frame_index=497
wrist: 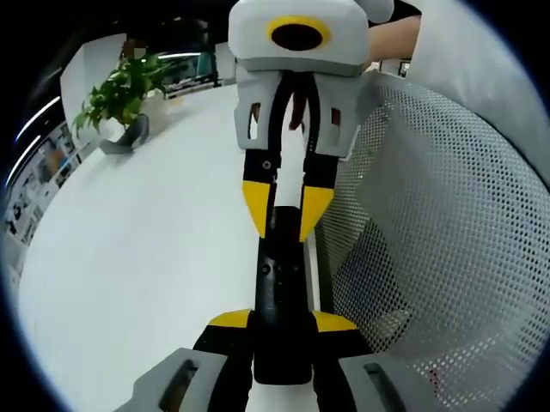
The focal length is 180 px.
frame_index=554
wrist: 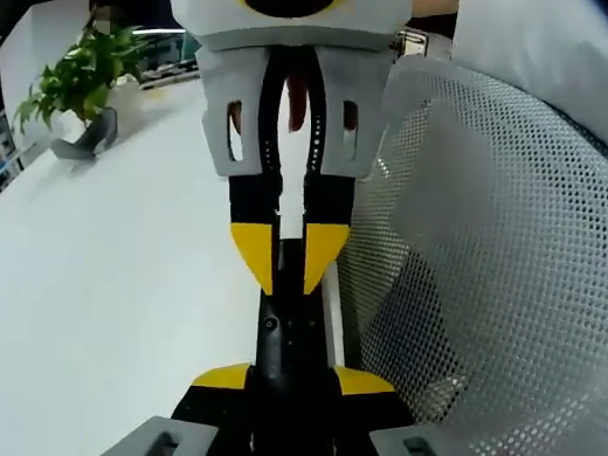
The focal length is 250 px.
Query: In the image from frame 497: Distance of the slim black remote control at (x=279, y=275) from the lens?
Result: about 0.119m
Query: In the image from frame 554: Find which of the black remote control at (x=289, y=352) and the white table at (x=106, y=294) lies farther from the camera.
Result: the white table
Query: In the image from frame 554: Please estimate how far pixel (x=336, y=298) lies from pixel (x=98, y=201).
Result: about 0.315m
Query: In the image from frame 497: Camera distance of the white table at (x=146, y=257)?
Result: about 0.151m
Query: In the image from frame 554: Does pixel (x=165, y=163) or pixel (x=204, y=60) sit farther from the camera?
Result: pixel (x=165, y=163)
